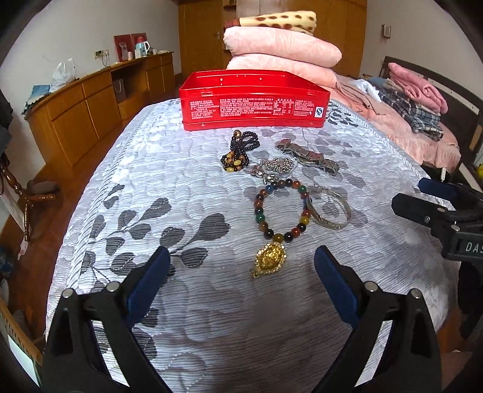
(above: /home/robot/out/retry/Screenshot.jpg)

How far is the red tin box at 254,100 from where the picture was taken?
24.9 centimetres.
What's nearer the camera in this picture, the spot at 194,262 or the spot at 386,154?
The spot at 194,262.
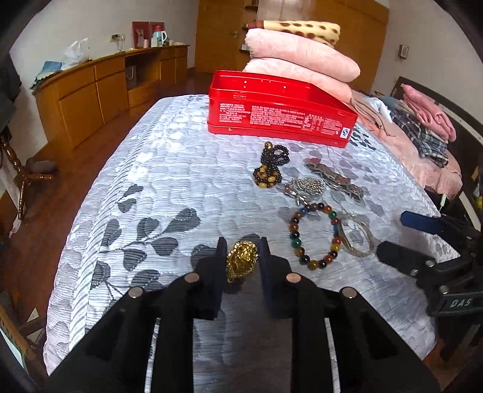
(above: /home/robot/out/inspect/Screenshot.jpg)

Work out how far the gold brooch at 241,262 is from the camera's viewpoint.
11.2 centimetres.
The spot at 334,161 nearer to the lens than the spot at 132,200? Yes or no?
No.
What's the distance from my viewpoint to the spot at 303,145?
27.1 centimetres.
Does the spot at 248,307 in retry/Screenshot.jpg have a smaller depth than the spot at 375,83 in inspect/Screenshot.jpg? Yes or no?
Yes.
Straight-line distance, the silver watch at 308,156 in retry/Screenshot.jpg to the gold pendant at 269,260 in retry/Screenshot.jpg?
14.5 centimetres.
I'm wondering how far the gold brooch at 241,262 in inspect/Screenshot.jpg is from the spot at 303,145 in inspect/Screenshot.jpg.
22.2 centimetres.
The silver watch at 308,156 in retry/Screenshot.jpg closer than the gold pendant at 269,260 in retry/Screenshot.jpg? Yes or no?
No.
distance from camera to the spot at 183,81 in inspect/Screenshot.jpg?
233.4 centimetres.
